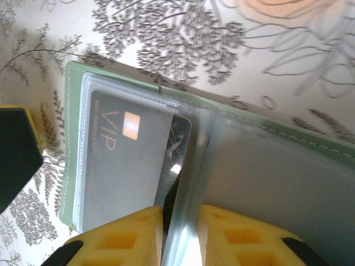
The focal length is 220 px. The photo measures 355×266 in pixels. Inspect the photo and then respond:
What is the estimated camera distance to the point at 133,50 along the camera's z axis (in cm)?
10.2

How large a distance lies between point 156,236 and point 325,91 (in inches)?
2.82

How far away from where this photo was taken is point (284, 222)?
2.96 inches

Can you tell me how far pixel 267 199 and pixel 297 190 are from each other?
0.035 feet

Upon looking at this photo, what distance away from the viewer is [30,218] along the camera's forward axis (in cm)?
18.3

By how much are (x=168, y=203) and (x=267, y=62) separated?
0.071 meters

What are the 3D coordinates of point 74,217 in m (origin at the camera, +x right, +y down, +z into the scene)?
(-0.071, 0.057, 0.145)

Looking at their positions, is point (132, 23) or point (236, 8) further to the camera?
point (132, 23)

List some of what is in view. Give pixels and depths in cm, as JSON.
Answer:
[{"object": "credit card", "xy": [122, 160], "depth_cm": 11.1}, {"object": "card holder", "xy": [72, 111], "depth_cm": 12.9}]

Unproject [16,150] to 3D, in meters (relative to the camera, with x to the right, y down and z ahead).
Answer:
(-0.090, 0.010, 0.118)

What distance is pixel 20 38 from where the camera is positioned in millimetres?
150

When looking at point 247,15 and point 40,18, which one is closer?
point 247,15

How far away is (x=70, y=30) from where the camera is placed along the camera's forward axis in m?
0.123

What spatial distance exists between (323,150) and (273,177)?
1.8 cm

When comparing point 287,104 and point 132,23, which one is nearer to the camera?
point 287,104

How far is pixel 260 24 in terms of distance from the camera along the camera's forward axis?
73 millimetres

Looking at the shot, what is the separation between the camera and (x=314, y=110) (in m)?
0.069

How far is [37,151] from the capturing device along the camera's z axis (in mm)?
130
